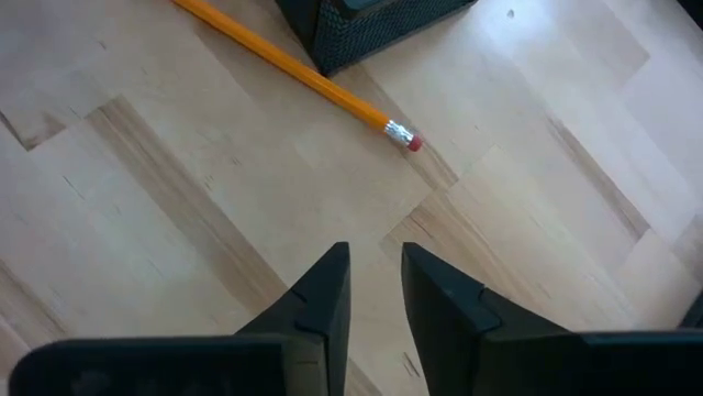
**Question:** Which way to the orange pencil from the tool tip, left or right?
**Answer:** Left.

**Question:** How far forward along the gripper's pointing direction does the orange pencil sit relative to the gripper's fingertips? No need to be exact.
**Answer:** Estimated 93mm.

